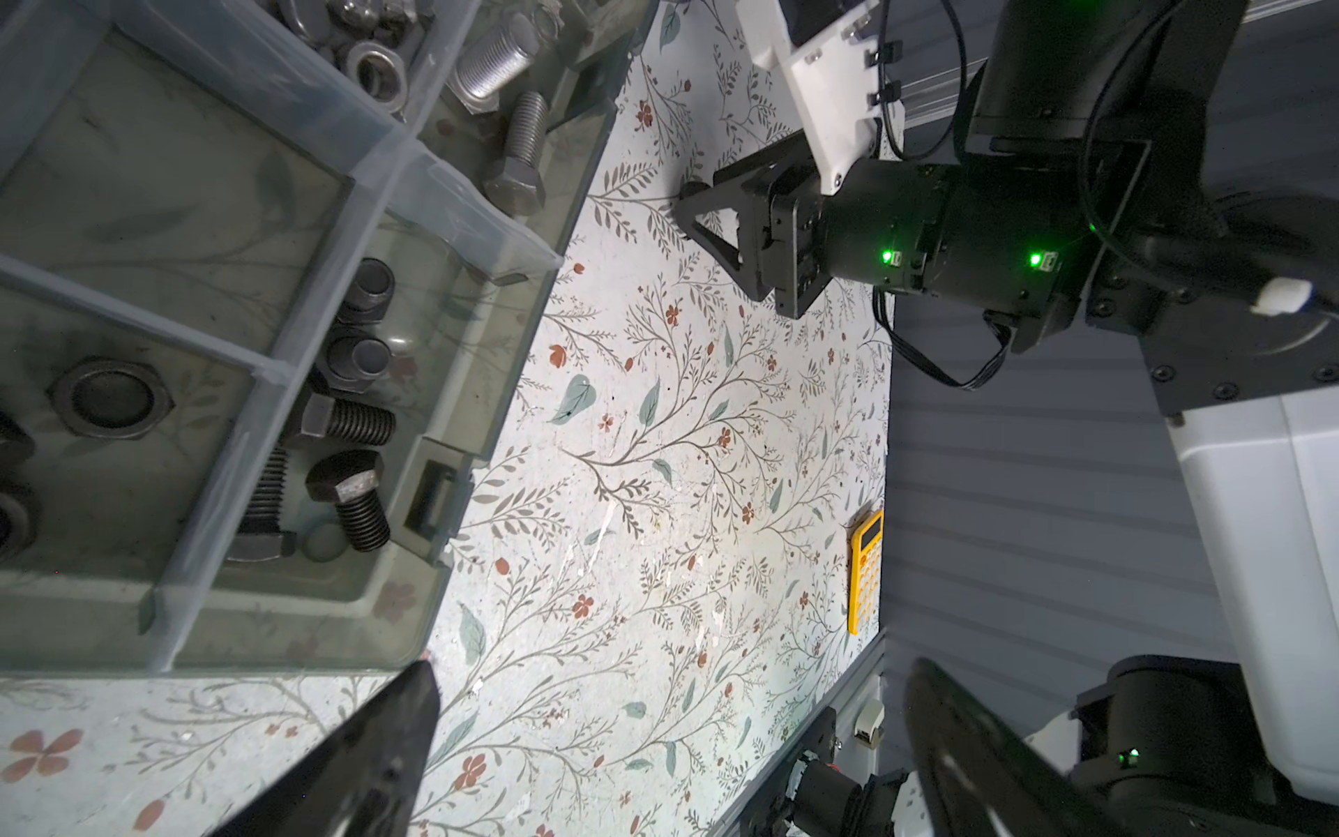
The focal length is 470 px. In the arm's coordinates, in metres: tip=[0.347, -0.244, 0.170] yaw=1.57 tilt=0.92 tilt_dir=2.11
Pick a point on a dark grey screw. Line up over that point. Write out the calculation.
Dark grey screw: at (341, 478)
Going straight down, the gripper lands at: (431, 562)
Gap right in the image: about -0.022 m
Gap up in the image: about 0.029 m
Image right, in the arm's axes = (cos(yaw), sin(yaw)) = (cos(1.57), sin(1.57)) = (0.001, 1.000)
Image up, in the arm's axes = (-sin(yaw), cos(yaw)) = (-1.000, 0.001)
Move = gap right * image right + gap up * image up = -0.022 * (0.001, 1.000) + 0.029 * (-1.000, 0.001) = (-0.029, -0.022) m
Goal = tip + move = (0.347, -0.244) + (-0.029, -0.022) = (0.318, -0.266) m
Distance to move = sqrt((-0.029)^2 + (-0.022)^2) = 0.036 m
Lined up before moving (within 0.02 m)? 0.036 >= 0.02, so no
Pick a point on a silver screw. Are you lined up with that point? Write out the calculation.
Silver screw: at (499, 56)
Going straight down, the gripper lands at: (431, 562)
Gap right in the image: about 0.026 m
Gap up in the image: about 0.174 m
Image right, in the arm's axes = (cos(yaw), sin(yaw)) = (cos(1.57), sin(1.57)) = (0.001, 1.000)
Image up, in the arm's axes = (-sin(yaw), cos(yaw)) = (-1.000, 0.001)
Move = gap right * image right + gap up * image up = 0.026 * (0.001, 1.000) + 0.174 * (-1.000, 0.001) = (-0.174, 0.026) m
Goal = tip + move = (0.347, -0.244) + (-0.174, 0.026) = (0.173, -0.218) m
Distance to move = sqrt((-0.174)^2 + 0.026^2) = 0.176 m
Lined up (within 0.02 m)? 0.176 >= 0.02, so no
